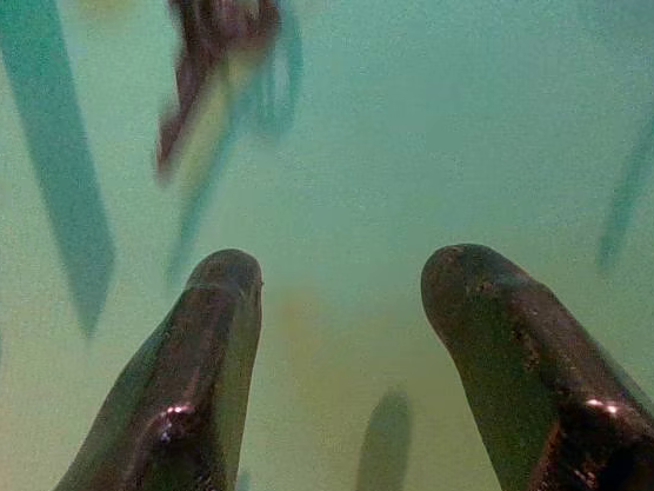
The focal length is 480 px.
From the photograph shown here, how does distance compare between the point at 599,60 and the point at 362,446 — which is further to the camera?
the point at 362,446

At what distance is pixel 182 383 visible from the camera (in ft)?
0.201

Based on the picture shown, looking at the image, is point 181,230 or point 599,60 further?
point 181,230

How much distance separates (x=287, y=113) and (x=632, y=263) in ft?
0.291

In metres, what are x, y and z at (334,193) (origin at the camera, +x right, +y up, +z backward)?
(0.002, 0.013, -0.122)

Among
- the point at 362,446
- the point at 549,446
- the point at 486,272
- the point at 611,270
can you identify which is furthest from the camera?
the point at 362,446

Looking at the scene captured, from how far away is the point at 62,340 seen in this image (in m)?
0.162

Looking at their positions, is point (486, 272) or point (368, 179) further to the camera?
point (368, 179)

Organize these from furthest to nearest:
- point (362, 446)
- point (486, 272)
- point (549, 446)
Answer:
1. point (362, 446)
2. point (486, 272)
3. point (549, 446)

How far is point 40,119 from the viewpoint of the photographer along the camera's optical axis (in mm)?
136

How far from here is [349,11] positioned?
10.8 cm

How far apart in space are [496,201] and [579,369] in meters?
0.058

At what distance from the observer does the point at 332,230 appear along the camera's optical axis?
4.93 inches

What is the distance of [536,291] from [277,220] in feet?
0.234

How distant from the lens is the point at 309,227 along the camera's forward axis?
4.97 inches

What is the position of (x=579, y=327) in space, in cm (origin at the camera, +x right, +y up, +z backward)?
(3.6, -1.2, -6.9)

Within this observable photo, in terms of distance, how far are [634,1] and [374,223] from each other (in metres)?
0.071

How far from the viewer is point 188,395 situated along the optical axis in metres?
0.060

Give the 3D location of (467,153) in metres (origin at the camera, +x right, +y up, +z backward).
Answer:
(0.033, 0.022, -0.113)

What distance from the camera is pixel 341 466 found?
147 millimetres

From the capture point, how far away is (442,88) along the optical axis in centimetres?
11.0

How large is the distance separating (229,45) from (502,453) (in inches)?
4.01

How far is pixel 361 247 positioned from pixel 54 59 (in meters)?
0.099
